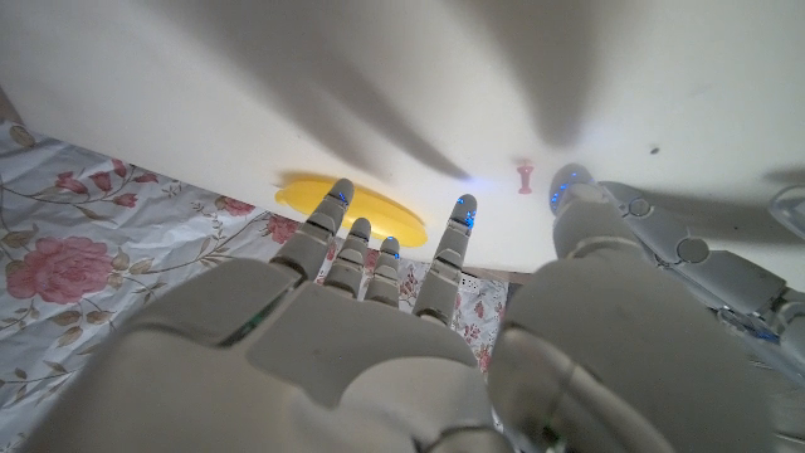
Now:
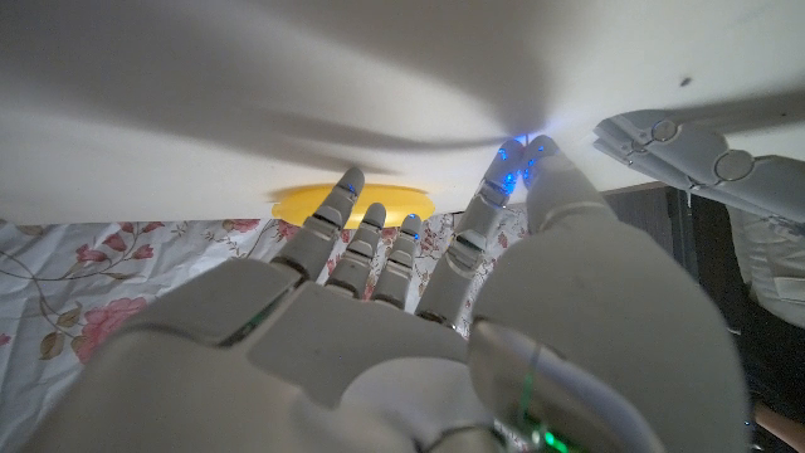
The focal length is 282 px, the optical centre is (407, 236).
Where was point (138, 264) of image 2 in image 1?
[116, 210]
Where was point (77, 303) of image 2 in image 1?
[34, 226]
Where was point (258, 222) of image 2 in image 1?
[251, 210]
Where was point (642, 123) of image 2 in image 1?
[621, 196]
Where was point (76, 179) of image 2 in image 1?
[109, 87]
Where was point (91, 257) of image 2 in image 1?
[70, 186]
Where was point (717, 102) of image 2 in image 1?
[686, 194]
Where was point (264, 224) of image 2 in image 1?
[256, 215]
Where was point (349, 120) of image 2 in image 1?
[382, 103]
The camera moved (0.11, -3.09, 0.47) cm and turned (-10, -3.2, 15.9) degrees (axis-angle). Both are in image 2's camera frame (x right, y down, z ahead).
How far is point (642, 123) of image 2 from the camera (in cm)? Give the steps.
Same point in image 1: (621, 196)
Lens distortion: small, but non-square pixels can throw off triangulation
Depth by eye ≈ 13.9 cm
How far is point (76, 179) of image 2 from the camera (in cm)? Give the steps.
Same point in image 1: (109, 87)
Lens distortion: small, but non-square pixels can throw off triangulation
Depth by eye ≈ 16.3 cm
